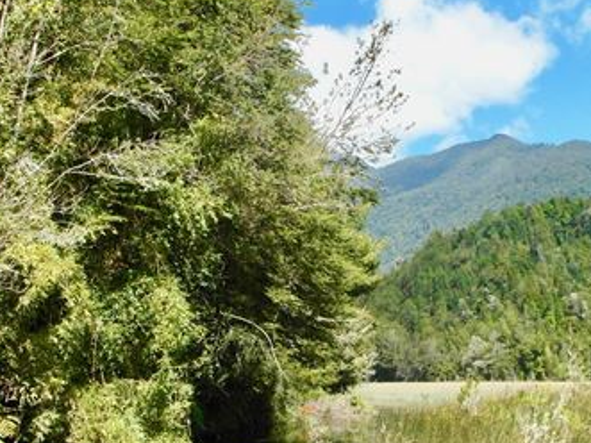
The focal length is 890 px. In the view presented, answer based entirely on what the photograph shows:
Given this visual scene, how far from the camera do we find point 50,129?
568 inches

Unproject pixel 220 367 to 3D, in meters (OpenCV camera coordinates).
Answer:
(-1.56, 3.05, 18.45)

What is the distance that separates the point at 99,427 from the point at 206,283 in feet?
15.9

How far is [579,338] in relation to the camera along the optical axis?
198ft

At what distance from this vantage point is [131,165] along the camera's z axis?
574 inches

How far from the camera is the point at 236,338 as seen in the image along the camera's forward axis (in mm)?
18026

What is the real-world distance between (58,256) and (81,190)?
2171mm

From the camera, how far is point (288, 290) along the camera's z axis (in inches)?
762

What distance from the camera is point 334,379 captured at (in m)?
24.7

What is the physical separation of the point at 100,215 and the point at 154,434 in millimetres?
3788

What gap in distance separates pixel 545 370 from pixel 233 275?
23.2 feet

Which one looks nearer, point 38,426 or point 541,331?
point 38,426

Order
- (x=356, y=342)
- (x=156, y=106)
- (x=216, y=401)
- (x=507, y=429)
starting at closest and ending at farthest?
(x=507, y=429)
(x=156, y=106)
(x=216, y=401)
(x=356, y=342)

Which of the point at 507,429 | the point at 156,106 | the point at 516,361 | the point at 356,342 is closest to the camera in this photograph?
the point at 507,429

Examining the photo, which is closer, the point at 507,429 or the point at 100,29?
the point at 507,429

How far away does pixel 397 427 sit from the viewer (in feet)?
42.3

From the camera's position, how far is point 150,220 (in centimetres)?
1600

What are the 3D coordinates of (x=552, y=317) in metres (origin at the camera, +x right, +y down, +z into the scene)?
(20.55, 7.68, 70.53)

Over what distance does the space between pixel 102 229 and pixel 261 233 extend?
4.74m

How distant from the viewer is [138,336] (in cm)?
1480

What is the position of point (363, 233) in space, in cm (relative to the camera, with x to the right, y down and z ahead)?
(229, 44, 3011)

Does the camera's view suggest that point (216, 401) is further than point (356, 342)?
No

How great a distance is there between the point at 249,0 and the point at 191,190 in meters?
5.91
